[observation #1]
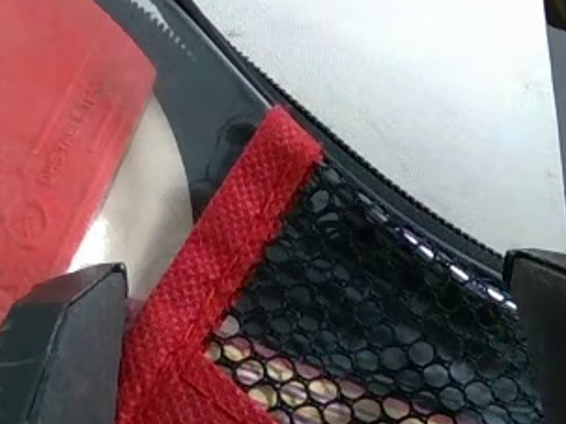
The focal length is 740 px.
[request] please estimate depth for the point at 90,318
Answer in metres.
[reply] 0.08 metres
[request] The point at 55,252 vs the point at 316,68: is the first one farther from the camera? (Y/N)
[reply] N
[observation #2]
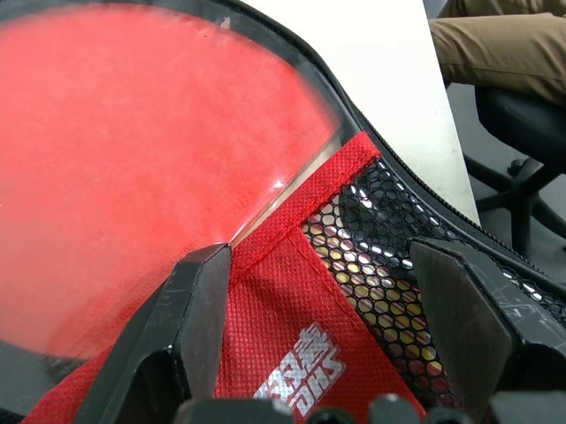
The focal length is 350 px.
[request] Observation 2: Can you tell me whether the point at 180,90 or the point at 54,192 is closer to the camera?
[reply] The point at 54,192
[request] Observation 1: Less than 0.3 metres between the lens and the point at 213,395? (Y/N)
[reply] Y
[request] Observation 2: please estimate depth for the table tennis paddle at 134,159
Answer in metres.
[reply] 0.12 metres
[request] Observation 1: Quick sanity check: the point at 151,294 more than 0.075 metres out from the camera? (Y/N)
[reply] Y
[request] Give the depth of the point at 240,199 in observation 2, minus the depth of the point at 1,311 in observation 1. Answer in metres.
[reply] 0.02 metres
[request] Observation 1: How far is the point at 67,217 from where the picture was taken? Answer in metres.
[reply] 0.11 metres
